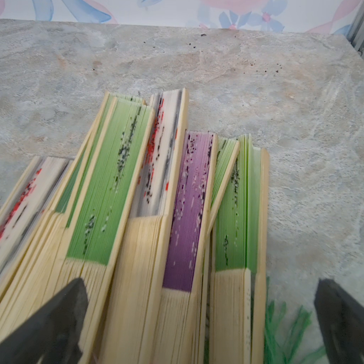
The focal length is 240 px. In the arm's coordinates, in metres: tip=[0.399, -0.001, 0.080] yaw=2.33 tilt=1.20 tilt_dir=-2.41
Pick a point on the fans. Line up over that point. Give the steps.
Fans: pixel (108, 194)
Where the gripper would land: (204, 320)
Error right in the picture ≈ -0.062 m
Error up in the picture ≈ 0.058 m
Picture right, in the arm's axes = (cos(yaw), sin(yaw)) = (cos(2.33), sin(2.33)) = (-0.688, 0.725)
Picture up, in the arm's axes = (-sin(yaw), cos(yaw)) = (-0.725, -0.688)
Move = error right × picture right + error up × picture up = -0.062 × (-0.688, 0.725) + 0.058 × (-0.725, -0.688) = (0.001, -0.085) m
Target = tip + move = (0.399, -0.001) + (0.001, -0.085) = (0.400, -0.086) m
Length of the move = √(0.001² + (-0.085)²) = 0.085 m
Lined up already (within 0.02 m)? 0.085 ≥ 0.02, so no
